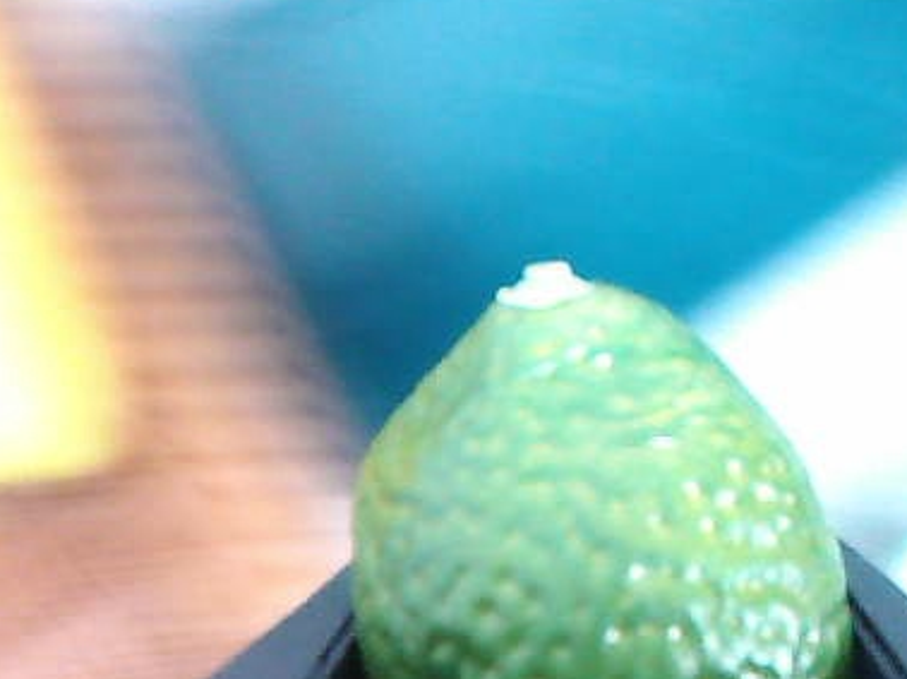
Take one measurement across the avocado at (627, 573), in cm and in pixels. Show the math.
Physical span ~ 4.4 cm
Edge pixels: (353, 576), (843, 572)
Span in pixels = sqrt((843 - 353)**2 + (576 - 572)**2) = 490 px
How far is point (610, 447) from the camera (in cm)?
8.9
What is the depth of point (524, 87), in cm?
33.3
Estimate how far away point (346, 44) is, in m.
0.322
